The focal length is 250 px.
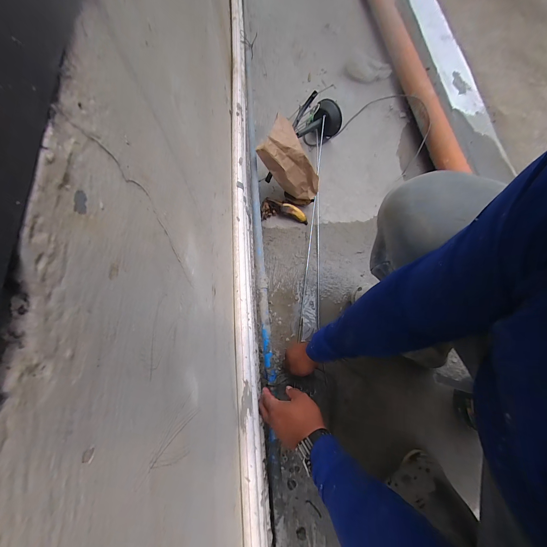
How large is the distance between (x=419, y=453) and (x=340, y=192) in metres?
0.762

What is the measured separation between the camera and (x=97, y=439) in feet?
0.279

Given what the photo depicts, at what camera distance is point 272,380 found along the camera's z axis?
580 millimetres

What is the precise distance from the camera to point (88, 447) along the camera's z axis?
0.262 ft

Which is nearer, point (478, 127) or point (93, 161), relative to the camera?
point (93, 161)

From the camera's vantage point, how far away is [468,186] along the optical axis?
35.6 cm

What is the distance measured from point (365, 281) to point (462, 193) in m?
0.436

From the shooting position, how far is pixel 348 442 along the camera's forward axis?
649 mm

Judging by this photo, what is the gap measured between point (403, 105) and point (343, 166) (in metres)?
0.373

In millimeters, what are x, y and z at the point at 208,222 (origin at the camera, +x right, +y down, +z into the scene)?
(-84, -66, 329)

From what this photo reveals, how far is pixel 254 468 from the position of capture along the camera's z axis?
0.407m

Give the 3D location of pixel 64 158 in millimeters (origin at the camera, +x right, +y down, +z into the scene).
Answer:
(-62, -34, 75)

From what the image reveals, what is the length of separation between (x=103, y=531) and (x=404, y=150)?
1117mm

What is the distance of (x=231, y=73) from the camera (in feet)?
2.123

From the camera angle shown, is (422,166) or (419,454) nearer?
(419,454)

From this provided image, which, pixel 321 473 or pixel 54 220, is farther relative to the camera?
pixel 321 473

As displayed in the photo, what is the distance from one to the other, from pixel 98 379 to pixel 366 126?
113.9cm

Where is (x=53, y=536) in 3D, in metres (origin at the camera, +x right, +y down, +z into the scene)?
(-0.057, 0.068, 0.065)

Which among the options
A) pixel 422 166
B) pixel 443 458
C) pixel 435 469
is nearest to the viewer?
pixel 435 469

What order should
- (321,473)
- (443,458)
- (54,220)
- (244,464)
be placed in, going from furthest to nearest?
(443,458) → (244,464) → (321,473) → (54,220)

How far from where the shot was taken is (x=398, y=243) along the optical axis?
39.6cm

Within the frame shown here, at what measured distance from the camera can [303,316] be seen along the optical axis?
2.441ft

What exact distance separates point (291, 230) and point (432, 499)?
28.00 inches
